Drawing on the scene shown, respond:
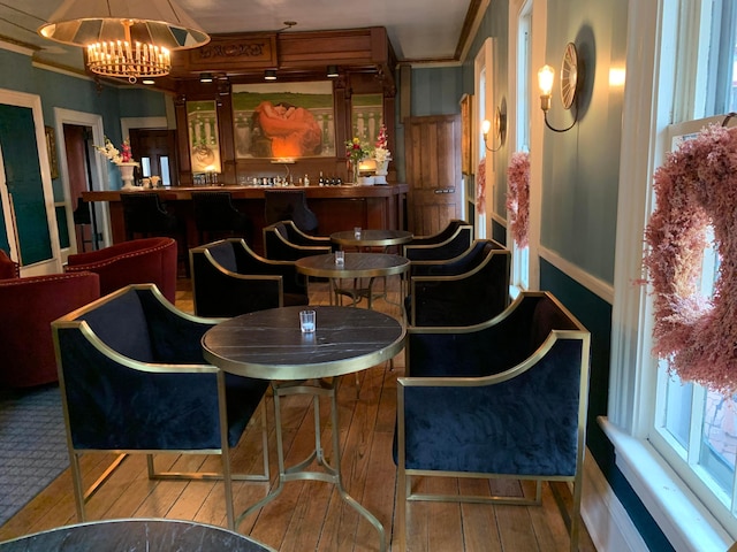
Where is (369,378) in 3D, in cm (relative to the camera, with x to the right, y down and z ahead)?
(0, 65, 346)

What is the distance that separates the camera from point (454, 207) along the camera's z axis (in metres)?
8.29

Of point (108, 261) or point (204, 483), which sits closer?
point (204, 483)

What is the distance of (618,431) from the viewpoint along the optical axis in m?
1.79

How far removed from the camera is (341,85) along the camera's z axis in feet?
27.1

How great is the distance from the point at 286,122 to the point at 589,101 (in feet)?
22.6

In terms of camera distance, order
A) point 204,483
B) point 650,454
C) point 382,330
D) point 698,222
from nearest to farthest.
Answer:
point 698,222 < point 650,454 < point 382,330 < point 204,483

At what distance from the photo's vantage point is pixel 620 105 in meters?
1.80

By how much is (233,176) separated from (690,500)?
8226 mm

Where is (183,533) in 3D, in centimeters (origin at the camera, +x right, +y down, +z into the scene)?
(-33, 46, 97)

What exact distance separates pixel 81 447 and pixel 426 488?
1.34 metres

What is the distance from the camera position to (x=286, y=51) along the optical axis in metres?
6.10

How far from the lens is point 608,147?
75.7 inches

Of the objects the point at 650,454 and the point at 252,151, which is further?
the point at 252,151

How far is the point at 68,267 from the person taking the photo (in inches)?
156

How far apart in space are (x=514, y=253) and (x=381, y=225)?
2203mm

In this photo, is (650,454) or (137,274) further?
(137,274)

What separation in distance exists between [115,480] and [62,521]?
11.9 inches

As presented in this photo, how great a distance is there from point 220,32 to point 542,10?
15.0 ft

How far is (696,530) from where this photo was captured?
127 centimetres

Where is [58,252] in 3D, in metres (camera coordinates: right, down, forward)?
(-4.34, -0.33, 7.68)

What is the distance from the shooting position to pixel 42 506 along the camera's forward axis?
7.30ft

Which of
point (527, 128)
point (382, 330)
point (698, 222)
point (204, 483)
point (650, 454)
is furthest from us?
point (527, 128)
